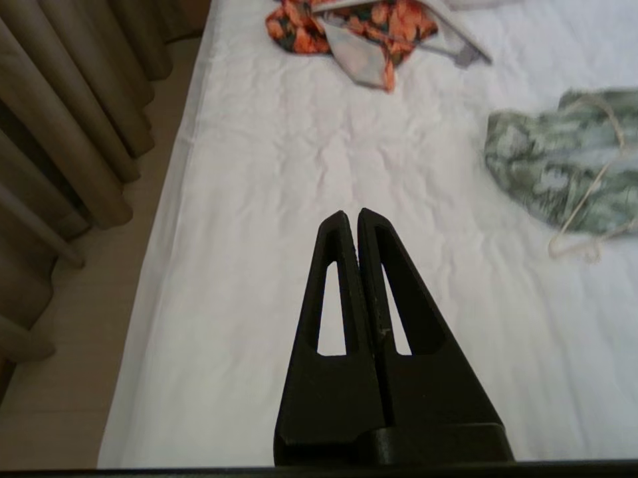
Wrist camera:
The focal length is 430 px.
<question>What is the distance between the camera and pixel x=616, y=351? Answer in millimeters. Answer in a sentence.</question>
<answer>The camera is separated from pixel x=616, y=351 by 555 millimeters.</answer>
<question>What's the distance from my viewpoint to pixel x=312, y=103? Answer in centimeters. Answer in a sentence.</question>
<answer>The camera sees pixel x=312, y=103 at a depth of 89.6 centimeters.</answer>
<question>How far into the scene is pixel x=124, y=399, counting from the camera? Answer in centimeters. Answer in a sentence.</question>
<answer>In this image, the depth of pixel x=124, y=399 is roughly 53.8 centimeters.</answer>
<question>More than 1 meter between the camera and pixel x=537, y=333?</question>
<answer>nope</answer>
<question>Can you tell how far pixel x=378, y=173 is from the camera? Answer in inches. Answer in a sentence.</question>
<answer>The range from the camera to pixel x=378, y=173 is 30.4 inches.</answer>
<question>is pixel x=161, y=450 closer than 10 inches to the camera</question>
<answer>nope</answer>
